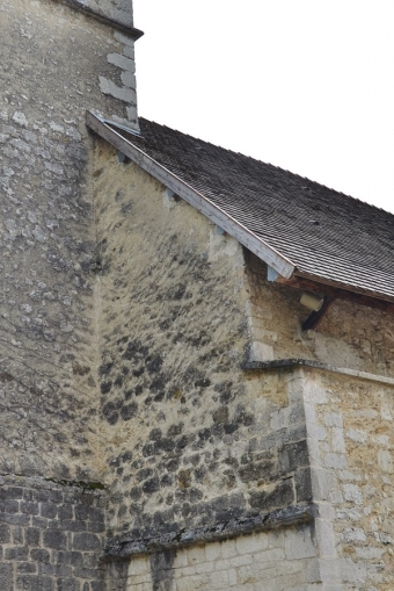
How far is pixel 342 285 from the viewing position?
8024 mm

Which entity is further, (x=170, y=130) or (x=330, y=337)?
(x=170, y=130)

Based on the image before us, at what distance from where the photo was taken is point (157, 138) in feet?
40.6

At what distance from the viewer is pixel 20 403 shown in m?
9.32

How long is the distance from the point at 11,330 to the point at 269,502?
3232 millimetres

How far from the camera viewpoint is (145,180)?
10.2 meters

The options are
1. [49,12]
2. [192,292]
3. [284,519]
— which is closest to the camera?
[284,519]

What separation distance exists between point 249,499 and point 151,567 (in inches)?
57.0

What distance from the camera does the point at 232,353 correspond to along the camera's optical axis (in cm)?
851

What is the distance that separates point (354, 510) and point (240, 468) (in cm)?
101

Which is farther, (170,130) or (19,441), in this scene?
(170,130)

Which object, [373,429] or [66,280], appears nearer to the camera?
[373,429]

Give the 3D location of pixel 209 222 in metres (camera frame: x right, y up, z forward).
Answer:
(0.11, 0.69, 9.13)

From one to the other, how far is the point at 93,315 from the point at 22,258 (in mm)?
1029

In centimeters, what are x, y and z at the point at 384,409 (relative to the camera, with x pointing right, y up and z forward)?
(157, -96, 836)

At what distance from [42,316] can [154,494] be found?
220 cm

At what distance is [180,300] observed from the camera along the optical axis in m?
9.29

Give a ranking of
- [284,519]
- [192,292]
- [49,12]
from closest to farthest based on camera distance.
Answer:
[284,519]
[192,292]
[49,12]

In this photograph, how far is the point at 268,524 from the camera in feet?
25.4

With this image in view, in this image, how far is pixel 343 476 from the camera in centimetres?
778

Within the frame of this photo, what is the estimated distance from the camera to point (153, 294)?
970 cm

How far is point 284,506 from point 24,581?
2.61 metres

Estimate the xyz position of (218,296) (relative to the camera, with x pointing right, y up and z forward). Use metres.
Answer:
(0.19, -0.01, 8.81)
